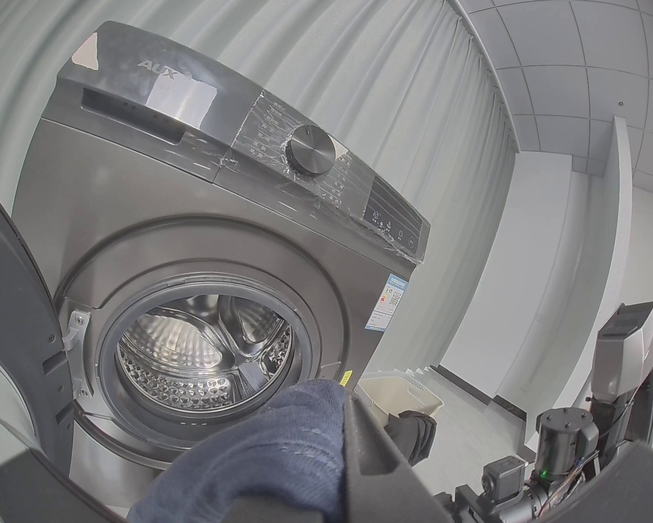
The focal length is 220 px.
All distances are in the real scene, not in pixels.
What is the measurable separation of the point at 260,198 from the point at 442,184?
140.1cm

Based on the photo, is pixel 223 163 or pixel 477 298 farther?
pixel 477 298

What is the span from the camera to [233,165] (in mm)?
205

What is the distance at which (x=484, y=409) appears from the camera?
4.922 feet

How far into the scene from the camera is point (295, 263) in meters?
0.286

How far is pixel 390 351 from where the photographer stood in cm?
149.1

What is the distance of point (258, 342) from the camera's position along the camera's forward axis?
614mm

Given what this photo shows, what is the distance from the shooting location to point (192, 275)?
0.725 feet

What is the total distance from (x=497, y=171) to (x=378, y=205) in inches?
92.77

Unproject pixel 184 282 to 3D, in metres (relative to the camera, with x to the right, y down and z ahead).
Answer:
(-0.156, 0.021, 0.215)

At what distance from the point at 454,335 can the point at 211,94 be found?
8.696 ft

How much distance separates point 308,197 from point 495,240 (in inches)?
104.27

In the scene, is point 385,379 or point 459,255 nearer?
point 385,379

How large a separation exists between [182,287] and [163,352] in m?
0.407

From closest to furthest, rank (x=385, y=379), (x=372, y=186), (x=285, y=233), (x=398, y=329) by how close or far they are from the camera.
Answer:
(x=285, y=233), (x=372, y=186), (x=385, y=379), (x=398, y=329)

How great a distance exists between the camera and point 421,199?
3.939 ft

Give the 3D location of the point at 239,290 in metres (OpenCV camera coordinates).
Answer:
(-0.104, 0.034, 0.250)

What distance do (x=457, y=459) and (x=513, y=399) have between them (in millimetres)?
1503

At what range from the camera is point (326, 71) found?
72.3 cm

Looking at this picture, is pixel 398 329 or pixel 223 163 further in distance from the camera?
pixel 398 329

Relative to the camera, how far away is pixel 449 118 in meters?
1.187

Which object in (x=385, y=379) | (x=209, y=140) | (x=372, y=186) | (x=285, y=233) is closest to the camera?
(x=209, y=140)

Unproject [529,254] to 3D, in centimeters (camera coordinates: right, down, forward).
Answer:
(210.0, -9.9, 176.5)
